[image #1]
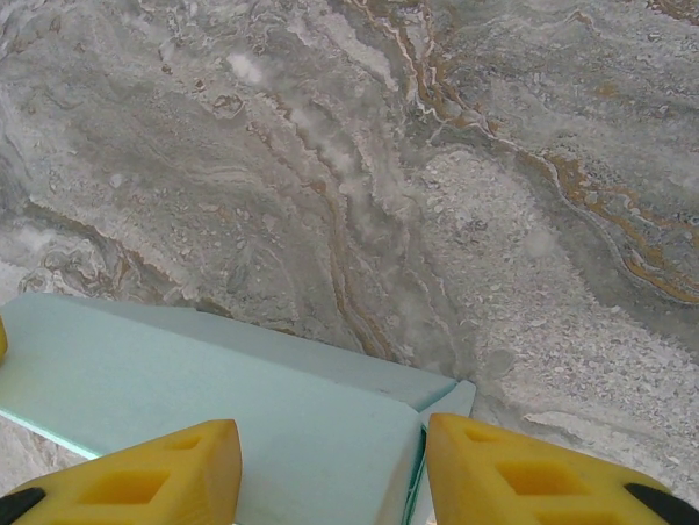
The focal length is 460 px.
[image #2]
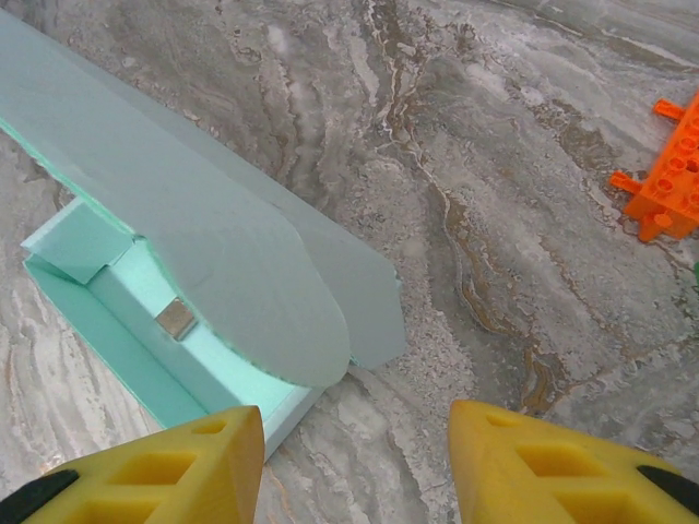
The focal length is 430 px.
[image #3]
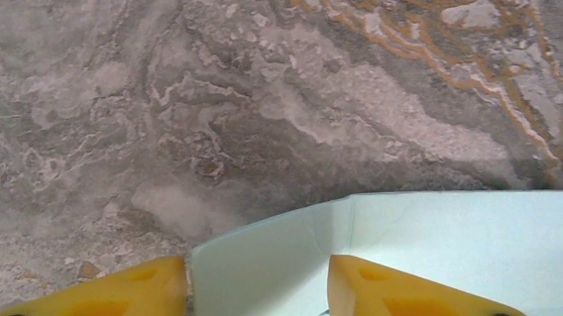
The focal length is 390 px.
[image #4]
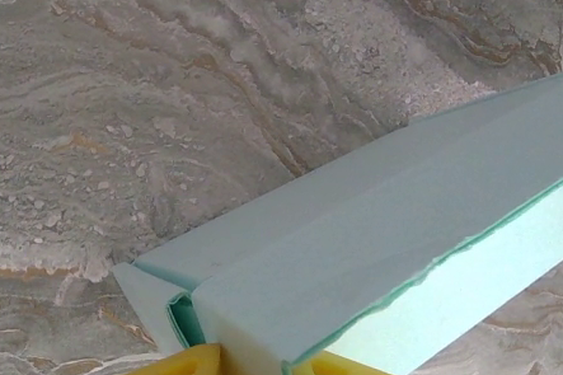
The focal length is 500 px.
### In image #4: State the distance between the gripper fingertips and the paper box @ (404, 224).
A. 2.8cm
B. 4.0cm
B. 4.0cm

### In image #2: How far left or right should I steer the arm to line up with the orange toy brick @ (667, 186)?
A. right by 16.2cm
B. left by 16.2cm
A. right by 16.2cm

